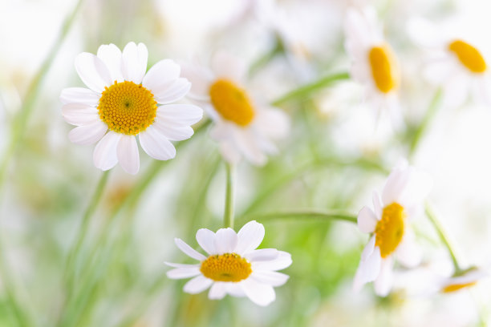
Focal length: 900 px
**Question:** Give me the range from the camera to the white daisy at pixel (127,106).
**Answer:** 13.6 centimeters

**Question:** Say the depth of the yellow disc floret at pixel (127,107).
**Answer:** 13.6 centimeters

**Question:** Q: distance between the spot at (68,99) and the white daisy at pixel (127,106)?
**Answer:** 0.9 centimeters

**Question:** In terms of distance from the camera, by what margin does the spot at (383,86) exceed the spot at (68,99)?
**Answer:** 5.6 centimeters

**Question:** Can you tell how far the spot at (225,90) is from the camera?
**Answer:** 17.4 centimeters

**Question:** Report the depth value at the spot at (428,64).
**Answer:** 20.0 centimeters

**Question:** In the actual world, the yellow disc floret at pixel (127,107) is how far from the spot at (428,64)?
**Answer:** 8.8 centimeters

